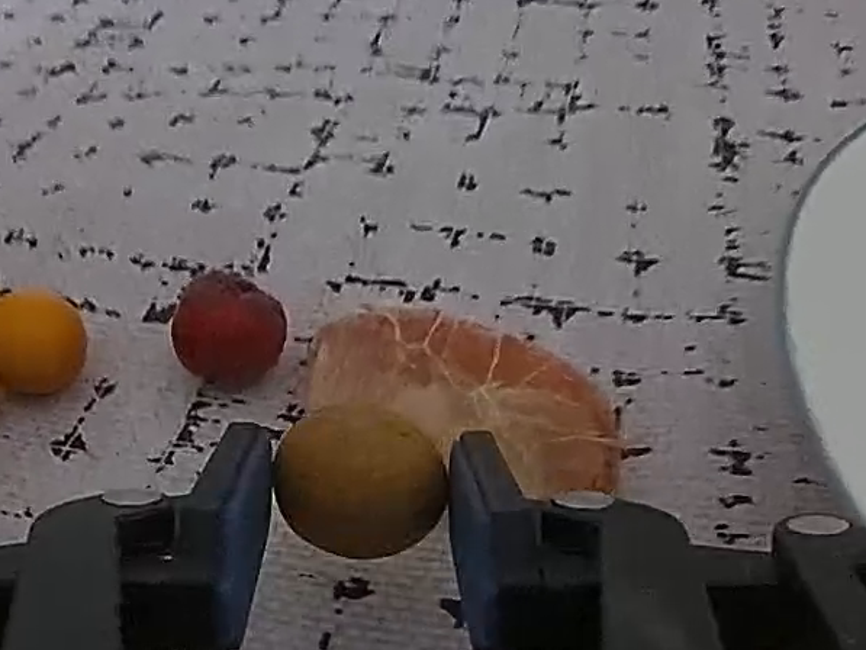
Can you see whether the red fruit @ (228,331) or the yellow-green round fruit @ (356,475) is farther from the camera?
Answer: the red fruit
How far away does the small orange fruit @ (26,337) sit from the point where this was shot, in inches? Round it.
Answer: 9 in
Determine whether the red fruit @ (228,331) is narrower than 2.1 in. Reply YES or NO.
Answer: YES
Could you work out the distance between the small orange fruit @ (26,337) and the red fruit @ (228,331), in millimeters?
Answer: 44 mm
